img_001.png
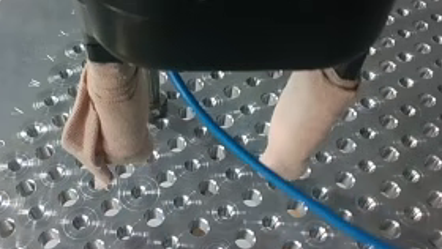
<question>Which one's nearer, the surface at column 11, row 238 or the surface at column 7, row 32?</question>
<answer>The surface at column 11, row 238.</answer>
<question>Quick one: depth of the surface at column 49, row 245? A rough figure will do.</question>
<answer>8 inches.</answer>
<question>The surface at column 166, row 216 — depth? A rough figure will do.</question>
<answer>8 inches.</answer>
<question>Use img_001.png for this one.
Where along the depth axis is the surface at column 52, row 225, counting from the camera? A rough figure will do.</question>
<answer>8 inches.</answer>
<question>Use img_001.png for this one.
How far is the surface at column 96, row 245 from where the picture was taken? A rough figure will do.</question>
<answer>8 inches.</answer>
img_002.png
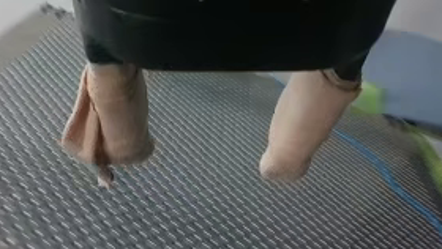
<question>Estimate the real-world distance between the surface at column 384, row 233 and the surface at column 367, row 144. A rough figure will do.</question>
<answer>11 inches.</answer>
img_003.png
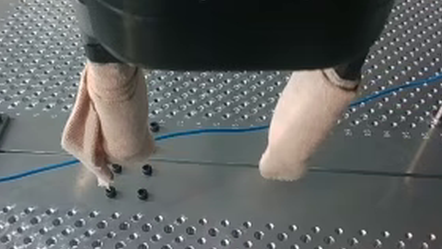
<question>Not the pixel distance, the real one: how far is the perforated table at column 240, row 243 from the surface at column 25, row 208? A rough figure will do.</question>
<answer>8 inches.</answer>
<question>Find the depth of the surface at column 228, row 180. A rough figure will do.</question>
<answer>18 inches.</answer>
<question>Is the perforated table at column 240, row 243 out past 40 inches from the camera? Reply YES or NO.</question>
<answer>NO.</answer>
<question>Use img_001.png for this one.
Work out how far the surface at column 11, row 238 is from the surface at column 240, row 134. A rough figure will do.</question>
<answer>5 inches.</answer>
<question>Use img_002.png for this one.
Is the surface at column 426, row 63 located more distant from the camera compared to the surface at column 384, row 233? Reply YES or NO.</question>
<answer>YES.</answer>
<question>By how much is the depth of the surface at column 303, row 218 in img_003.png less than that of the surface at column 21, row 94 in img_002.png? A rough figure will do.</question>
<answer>8 inches.</answer>
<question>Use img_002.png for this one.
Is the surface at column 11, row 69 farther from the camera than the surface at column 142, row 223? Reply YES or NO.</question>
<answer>YES.</answer>
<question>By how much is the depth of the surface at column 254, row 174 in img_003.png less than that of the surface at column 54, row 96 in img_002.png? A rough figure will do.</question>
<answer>8 inches.</answer>
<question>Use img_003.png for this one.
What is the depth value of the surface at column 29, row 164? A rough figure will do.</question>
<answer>18 inches.</answer>
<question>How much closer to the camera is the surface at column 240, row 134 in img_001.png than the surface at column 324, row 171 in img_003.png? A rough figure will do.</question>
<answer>10 inches.</answer>
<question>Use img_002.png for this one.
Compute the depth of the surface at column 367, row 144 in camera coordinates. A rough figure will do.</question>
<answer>36 inches.</answer>
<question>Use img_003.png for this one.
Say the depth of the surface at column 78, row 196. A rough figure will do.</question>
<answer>17 inches.</answer>
